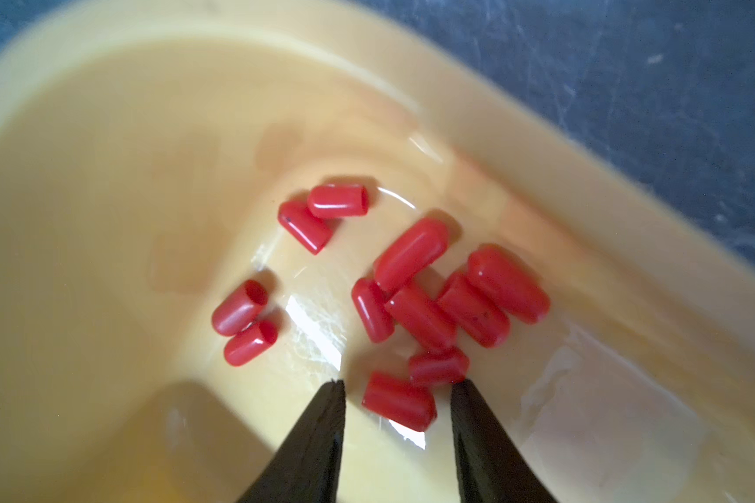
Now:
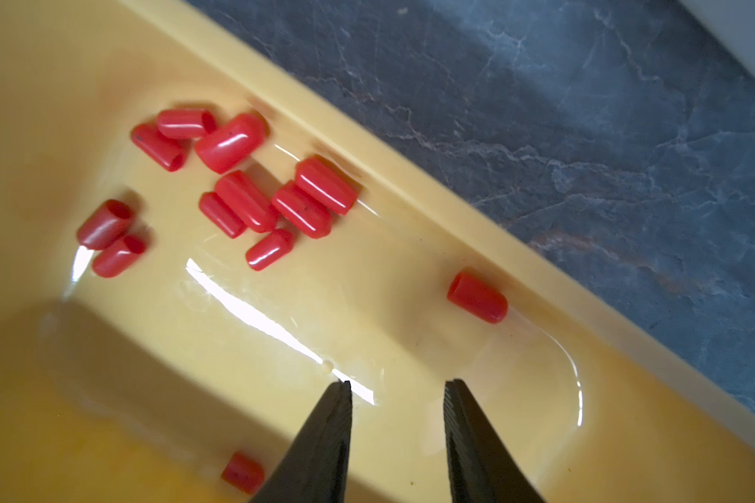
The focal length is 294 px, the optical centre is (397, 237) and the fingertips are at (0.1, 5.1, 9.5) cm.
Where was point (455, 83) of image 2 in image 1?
[726, 152]
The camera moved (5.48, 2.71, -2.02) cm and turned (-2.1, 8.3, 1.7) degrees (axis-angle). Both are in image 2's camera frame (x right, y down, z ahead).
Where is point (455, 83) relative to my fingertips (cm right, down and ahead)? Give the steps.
Match in image 1: (726, 152)
Lens distortion: small
With the camera's turn undone = (726, 152) rotated by (2.1, -8.3, -1.7) degrees = (643, 144)
Parallax in x = 643 − 455 = 188 px
Pixels from centre = 643 − 397 = 246 px
Depth = (focal length × move right − pixels from centre × move ahead) ÷ parallax = (294 × 5.48 − 246 × (-2.02)) ÷ 188 = (1611.12 − (-496.92)) ÷ 188 = 2108.04 ÷ 188 = 11.2 cm
Right of the camera ≈ 2.2 cm
Down from the camera ≈ -5.4 cm
From the fingertips = (right, down, depth) − fingertips = (2.2, -5.4, 11.2) − (0.1, 5.1, 9.5) = (2.1, -10.5, 1.7) cm
Would closing now pinch that exact spot? no
